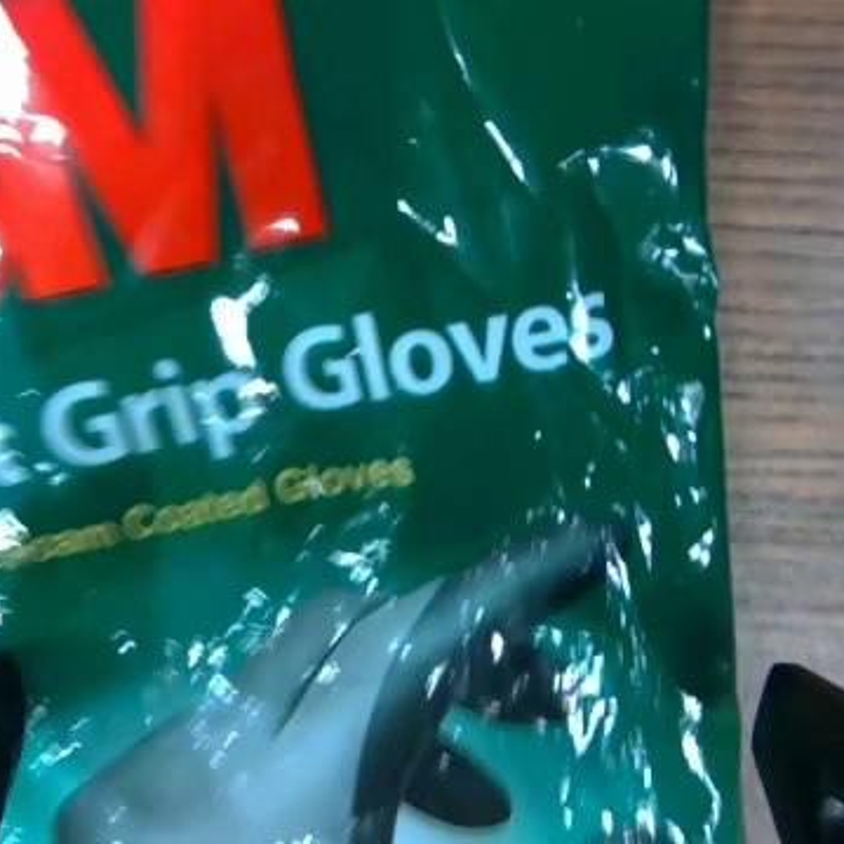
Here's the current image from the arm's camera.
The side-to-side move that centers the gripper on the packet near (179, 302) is 24 mm left.
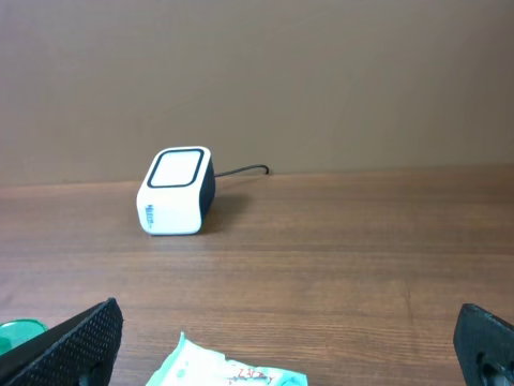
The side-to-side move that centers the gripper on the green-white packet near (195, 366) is 70 mm left.
